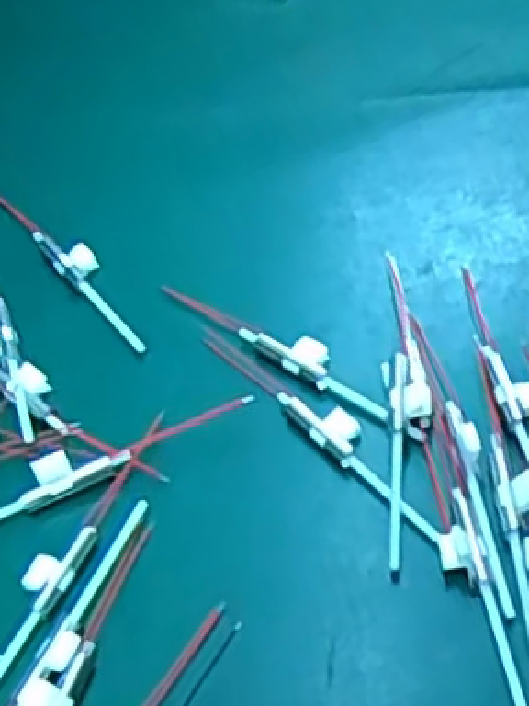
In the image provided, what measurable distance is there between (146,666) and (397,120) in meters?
0.211

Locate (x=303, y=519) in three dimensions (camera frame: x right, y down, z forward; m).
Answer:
(0.009, 0.040, 0.253)

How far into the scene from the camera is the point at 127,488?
0.261 m

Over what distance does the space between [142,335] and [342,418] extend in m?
0.064

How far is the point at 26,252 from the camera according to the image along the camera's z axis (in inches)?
12.87

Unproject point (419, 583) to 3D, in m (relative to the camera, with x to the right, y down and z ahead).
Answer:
(0.035, 0.053, 0.238)

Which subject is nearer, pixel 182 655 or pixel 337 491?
pixel 182 655

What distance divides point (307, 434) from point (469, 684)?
2.95 inches

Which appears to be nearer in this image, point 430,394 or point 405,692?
point 405,692

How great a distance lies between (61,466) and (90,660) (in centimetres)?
5.2

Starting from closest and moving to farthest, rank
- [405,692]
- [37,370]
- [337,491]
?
1. [405,692]
2. [337,491]
3. [37,370]

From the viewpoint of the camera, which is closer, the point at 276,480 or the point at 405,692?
the point at 405,692

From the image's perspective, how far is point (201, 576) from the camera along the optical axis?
0.244 meters

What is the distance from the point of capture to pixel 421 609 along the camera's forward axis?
23.4 centimetres

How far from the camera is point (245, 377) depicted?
0.279m

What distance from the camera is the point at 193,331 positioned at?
0.297 m

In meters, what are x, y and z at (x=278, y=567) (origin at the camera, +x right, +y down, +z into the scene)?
(0.003, 0.050, 0.245)

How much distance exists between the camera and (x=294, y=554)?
0.810ft

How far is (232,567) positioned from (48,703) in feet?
0.168

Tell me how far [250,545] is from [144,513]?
27 millimetres

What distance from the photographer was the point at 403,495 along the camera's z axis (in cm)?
24.9

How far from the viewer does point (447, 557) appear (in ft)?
0.768

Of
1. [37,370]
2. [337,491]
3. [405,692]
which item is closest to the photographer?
[405,692]
